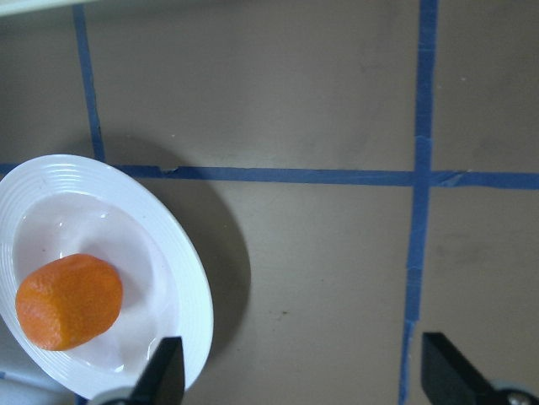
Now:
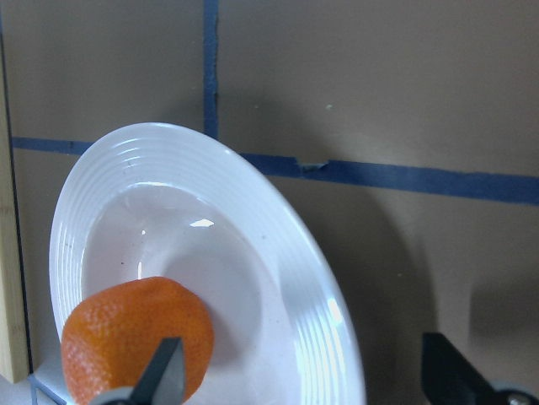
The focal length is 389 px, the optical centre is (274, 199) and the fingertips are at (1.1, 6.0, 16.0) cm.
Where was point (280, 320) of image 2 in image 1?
[164, 265]
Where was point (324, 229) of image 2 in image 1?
[181, 207]
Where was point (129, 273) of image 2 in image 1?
[51, 256]
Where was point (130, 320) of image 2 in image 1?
[65, 281]
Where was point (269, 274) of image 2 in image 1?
[152, 238]
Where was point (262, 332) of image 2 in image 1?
[154, 275]
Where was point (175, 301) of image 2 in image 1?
[92, 266]
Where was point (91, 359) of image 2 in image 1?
[43, 309]
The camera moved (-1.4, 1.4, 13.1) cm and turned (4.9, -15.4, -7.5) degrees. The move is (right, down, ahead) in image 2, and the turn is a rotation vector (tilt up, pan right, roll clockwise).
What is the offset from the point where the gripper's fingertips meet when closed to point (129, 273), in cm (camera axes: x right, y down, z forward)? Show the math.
Same point in image 1: (51, 256)
Lens distortion: small
With the camera's turn undone = (51, 256) rotated by (-4.9, 15.4, 7.5) degrees = (165, 262)
Parallax in x = 165 - 129 = 36 px
Pixels from centre = 165 - 274 = -109 px
Depth = (focal length * move right - pixels from centre * move ahead) / parallax = (389 * (-1.4) - (-109) * 13.1) / 36 = (-544.6 - (-1427.9)) / 36 = 883.3 / 36 = 24.5 cm
Right of the camera = (x - centre x) * depth / focal length = (129 - 274) * 24.5 / 389 = -9.1 cm
Down from the camera = (y - centre y) * depth / focal length = (273 - 199) * 24.5 / 389 = 4.7 cm
From the fingertips = (right, down, depth) - fingertips = (-9.1, 4.7, 24.5) - (1.1, 6.0, 16.0) = (-10.2, -1.3, 8.5) cm
Between the fingers? no
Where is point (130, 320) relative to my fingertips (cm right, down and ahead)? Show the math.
Same point in image 1: (65, 281)
Lens distortion: small
With the camera's turn undone = (65, 281) rotated by (-4.9, 15.4, 7.5) degrees = (173, 287)
Parallax in x = 173 - 130 = 43 px
Pixels from centre = 173 - 274 = -101 px
Depth = (focal length * move right - pixels from centre * move ahead) / parallax = (389 * (-1.4) - (-101) * 13.1) / 43 = (-544.6 - (-1323.1)) / 43 = 778.5 / 43 = 18.1 cm
Right of the camera = (x - centre x) * depth / focal length = (130 - 274) * 18.1 / 389 = -6.7 cm
Down from the camera = (y - centre y) * depth / focal length = (320 - 199) * 18.1 / 389 = 5.6 cm
From the fingertips = (right, down, depth) - fingertips = (-6.7, 5.6, 18.1) - (1.1, 6.0, 16.0) = (-7.8, -0.4, 2.1) cm
Between the fingers? no
